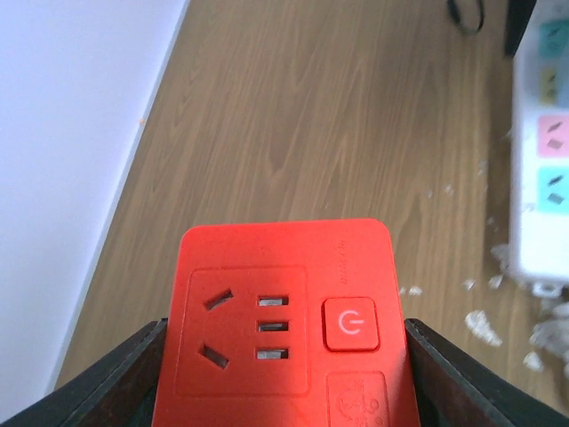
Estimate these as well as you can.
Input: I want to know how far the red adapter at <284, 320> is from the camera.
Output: ~8.5 centimeters.
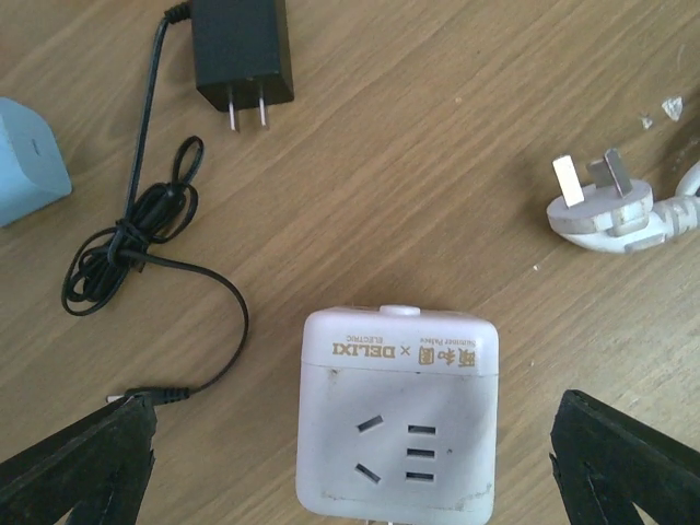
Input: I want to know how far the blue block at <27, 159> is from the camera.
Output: ~17.5 centimeters.
